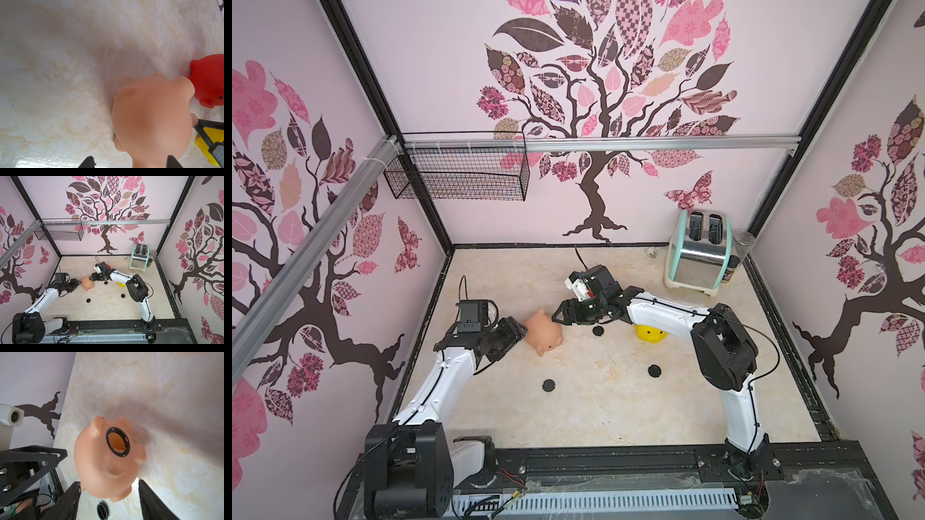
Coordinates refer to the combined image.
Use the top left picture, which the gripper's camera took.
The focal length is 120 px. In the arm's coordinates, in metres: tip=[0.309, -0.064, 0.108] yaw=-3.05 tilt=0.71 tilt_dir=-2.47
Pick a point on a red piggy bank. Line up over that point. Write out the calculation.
Red piggy bank: pixel (215, 81)
Where the gripper would land: (90, 127)
Offset right in the image ≈ 0.241 m
Offset up in the image ≈ 0.062 m
Image right, in the arm's axes = (cos(yaw), sin(yaw)) = (cos(-3.05), sin(-3.05)) = (-0.996, -0.091)
Image up, in the arm's axes = (-sin(yaw), cos(yaw)) = (0.091, -0.996)
Move = offset right × image right + offset up × image up = 0.241 × (-0.996, -0.091) + 0.062 × (0.091, -0.996) = (-0.234, -0.084) m
Goal = tip + move = (0.309, -0.064) + (-0.234, -0.084) = (0.075, -0.148) m
Length of the move = √((-0.234)² + (-0.084)²) = 0.249 m
Already lined up (within 0.02 m)? 0.249 ≥ 0.02, so no
